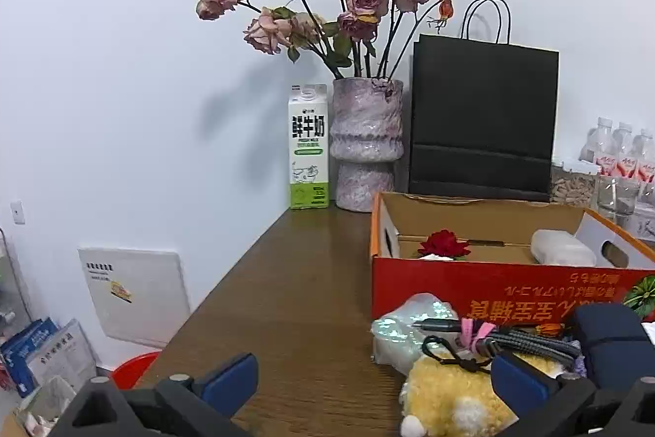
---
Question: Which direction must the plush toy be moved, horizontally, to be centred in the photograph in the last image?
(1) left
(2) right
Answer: (1)

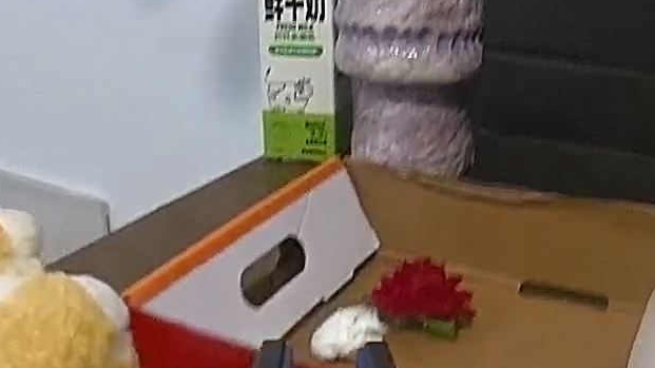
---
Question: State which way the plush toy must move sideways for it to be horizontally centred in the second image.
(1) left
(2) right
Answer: (2)

